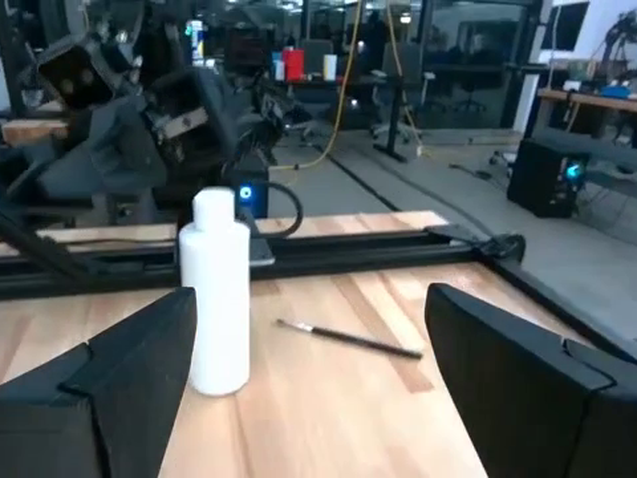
Based on this photo, what's the distance between the spot at pixel (564,381) and the spot at pixel (163,356)?
[A] 4.3 centimeters [B] 2.7 centimeters [C] 6.8 centimeters [D] 1.7 centimeters
Answer: C
i need the depth for the spot at pixel (163,356)
[A] 8.1 centimeters [B] 4.1 centimeters [C] 16.2 centimeters [D] 2.1 centimeters
Answer: A
Determine whether the spot at pixel (499,276) is positioned at a distance of less than 45 centimeters from the camera.
[A] No [B] Yes
Answer: A
Find which of the spot at pixel (564,381) and the spot at pixel (445,59) lies farther from the camera.
[A] the spot at pixel (445,59) [B] the spot at pixel (564,381)
Answer: A
Quick one: the spot at pixel (15,381) or the spot at pixel (214,129), which is farther out from the camera?
[A] the spot at pixel (15,381) [B] the spot at pixel (214,129)
Answer: B
How far does the spot at pixel (15,381) sit from the spot at pixel (445,59)?
[A] 1084.6 centimeters [B] 526.0 centimeters [C] 255.1 centimeters
Answer: B
